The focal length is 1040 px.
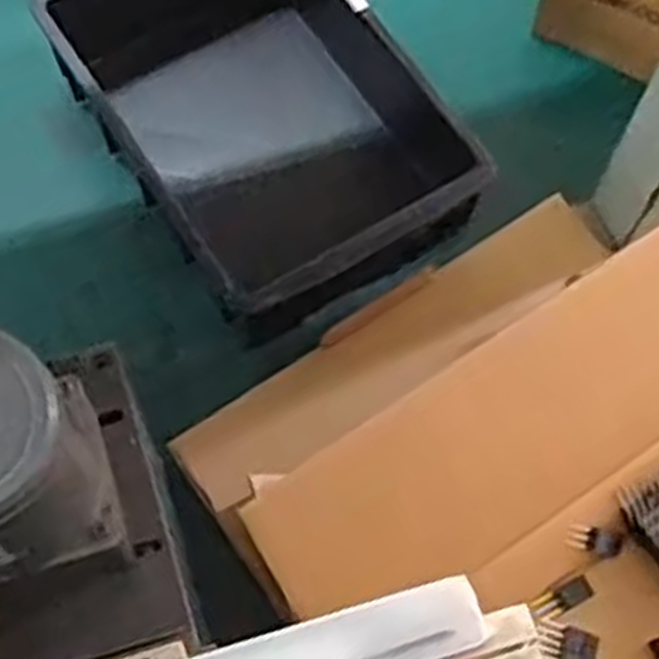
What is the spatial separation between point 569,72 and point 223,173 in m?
0.287

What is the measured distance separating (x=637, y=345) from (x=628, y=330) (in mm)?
11

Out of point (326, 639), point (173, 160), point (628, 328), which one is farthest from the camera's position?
point (173, 160)

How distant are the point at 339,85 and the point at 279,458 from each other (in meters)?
0.297

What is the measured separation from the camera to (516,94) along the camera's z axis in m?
0.832

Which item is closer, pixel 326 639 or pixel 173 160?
pixel 326 639

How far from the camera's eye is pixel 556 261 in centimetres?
73.9

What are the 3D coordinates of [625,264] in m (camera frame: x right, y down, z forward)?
(0.185, -0.040, 0.651)

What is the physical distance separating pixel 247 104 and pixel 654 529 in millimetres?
423

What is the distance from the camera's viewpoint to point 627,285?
0.653 m

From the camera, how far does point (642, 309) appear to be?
655 millimetres

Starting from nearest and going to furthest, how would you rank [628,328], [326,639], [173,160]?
[326,639], [628,328], [173,160]

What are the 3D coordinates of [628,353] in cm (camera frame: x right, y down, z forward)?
(19.0, 1.6, 65.9)

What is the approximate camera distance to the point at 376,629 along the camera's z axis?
1.115ft

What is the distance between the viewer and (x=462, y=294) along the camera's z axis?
72.9cm

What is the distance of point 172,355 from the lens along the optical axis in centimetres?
71.5

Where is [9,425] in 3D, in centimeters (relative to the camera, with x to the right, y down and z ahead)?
(-11.4, 3.4, 37.0)

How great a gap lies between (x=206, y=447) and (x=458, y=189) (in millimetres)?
241

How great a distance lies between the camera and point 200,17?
2.720 feet

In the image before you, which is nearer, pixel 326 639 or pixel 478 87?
pixel 326 639

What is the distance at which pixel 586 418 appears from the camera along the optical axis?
659 mm

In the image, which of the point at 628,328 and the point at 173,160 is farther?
the point at 173,160

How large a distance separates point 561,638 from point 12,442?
405mm
